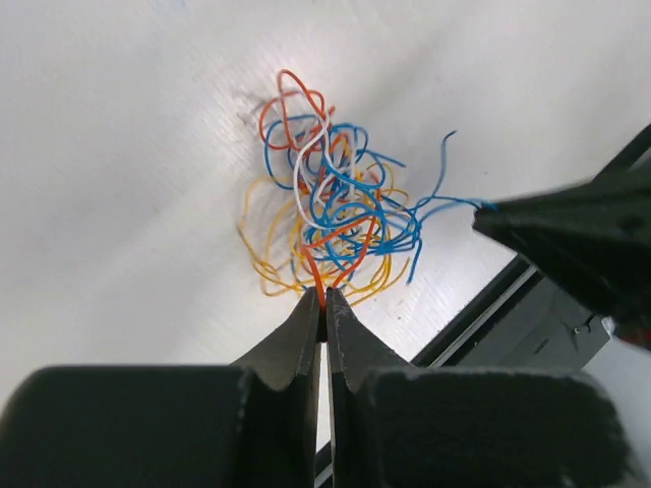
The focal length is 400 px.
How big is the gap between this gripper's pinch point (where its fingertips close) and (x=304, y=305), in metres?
0.028

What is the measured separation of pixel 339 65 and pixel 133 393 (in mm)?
247

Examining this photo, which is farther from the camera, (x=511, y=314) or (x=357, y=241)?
(x=511, y=314)

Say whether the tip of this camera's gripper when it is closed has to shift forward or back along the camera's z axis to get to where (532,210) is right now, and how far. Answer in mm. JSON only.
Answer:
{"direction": "forward", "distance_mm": 40}

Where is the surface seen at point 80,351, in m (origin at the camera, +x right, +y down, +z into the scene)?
(-0.148, 0.060, 0.242)

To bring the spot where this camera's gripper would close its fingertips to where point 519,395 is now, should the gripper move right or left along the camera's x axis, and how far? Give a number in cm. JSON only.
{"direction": "right", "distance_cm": 1.7}

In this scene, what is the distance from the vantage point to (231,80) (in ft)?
0.740

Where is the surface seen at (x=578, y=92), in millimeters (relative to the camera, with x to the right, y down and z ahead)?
(205, -129, 313)

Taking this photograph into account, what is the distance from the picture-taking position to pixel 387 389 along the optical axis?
3.2cm

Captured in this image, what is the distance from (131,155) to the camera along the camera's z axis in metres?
0.220

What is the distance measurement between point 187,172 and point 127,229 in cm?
4.8

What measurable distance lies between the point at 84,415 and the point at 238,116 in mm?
224

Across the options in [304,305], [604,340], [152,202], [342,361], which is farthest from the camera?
[604,340]

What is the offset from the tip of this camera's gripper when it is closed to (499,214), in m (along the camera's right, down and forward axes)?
(0.092, -0.037, 0.052)

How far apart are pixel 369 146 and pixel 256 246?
100 mm

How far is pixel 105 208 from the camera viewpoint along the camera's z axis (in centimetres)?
22.4

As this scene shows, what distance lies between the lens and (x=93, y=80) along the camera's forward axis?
204mm

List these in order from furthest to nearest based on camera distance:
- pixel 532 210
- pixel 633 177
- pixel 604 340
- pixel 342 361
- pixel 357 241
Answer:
pixel 604 340, pixel 357 241, pixel 532 210, pixel 633 177, pixel 342 361

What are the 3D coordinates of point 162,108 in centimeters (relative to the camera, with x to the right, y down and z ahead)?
(-8.8, -8.0, 21.8)

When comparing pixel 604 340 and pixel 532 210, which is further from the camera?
pixel 604 340

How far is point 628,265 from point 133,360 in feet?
0.896

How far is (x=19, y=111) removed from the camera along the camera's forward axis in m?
0.198

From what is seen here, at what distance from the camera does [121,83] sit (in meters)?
0.209

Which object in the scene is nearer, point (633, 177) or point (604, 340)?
point (633, 177)

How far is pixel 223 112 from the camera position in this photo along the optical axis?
22.9 centimetres

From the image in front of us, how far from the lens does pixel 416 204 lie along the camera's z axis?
0.953ft

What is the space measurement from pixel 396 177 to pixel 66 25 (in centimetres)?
20.4
